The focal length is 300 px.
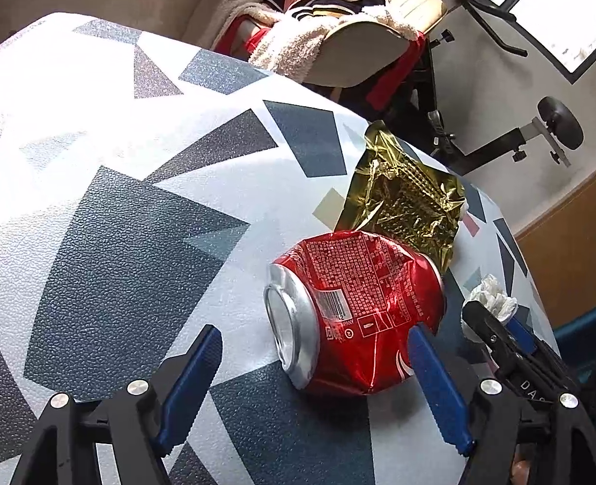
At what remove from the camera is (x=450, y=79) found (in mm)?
1094

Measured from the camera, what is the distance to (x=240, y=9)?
62.9 cm

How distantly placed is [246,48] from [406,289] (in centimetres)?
75.6

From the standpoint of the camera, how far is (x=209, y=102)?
0.880ft

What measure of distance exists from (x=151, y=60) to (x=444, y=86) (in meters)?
1.306

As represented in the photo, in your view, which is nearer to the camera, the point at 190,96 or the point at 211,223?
the point at 211,223

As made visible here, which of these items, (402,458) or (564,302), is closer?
(402,458)

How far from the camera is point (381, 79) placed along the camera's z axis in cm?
84.8

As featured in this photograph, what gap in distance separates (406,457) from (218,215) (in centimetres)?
21.6

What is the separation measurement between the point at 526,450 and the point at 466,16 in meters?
1.536

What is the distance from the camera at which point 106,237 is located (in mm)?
154

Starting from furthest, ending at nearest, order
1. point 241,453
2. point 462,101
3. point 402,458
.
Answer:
point 462,101 → point 402,458 → point 241,453

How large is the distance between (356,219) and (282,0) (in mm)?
845

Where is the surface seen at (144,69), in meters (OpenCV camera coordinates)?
(-0.168, -0.186, 0.254)

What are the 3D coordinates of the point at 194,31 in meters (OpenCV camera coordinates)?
(-0.345, -0.683, 0.755)

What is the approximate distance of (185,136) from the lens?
228 millimetres

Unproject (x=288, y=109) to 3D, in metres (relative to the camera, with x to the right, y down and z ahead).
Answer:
(-0.012, -0.157, 0.330)

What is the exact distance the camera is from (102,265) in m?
0.144

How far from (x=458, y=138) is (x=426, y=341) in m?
1.340

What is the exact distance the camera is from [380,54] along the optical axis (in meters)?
0.712

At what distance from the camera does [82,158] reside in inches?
6.65

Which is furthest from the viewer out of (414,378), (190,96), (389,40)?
(389,40)

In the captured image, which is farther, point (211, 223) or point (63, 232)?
point (211, 223)
